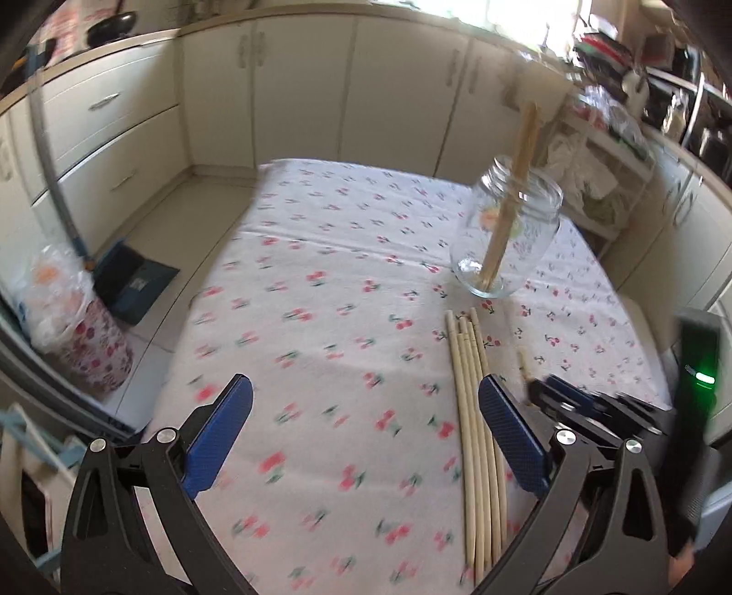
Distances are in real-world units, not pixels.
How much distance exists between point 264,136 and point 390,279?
3.412ft

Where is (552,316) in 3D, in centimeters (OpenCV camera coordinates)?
(20.2, 2.1, 25.4)

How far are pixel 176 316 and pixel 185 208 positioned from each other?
56.2 cm

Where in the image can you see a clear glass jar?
(508,239)

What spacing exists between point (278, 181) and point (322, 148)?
76.9 centimetres

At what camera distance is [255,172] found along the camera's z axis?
1090mm

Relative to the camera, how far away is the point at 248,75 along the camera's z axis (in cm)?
74.8

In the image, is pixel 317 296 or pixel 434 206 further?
pixel 434 206

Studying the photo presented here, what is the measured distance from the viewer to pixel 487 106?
72.3cm

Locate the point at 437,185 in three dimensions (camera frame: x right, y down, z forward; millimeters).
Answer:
(111, -169, 393)

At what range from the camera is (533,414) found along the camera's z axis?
7.7 centimetres

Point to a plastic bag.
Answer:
(78,320)

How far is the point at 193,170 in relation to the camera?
1.098 metres

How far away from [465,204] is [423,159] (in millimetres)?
686

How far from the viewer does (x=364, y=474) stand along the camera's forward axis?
14.4cm

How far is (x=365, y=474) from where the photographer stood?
0.473 ft

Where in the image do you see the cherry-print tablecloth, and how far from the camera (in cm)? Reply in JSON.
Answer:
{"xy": [329, 328], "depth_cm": 20.9}

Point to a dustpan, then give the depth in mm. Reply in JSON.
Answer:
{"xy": [132, 278], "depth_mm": 627}

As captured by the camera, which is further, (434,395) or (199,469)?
(434,395)

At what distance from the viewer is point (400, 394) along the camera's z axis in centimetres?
18.3

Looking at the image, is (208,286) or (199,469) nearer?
(199,469)
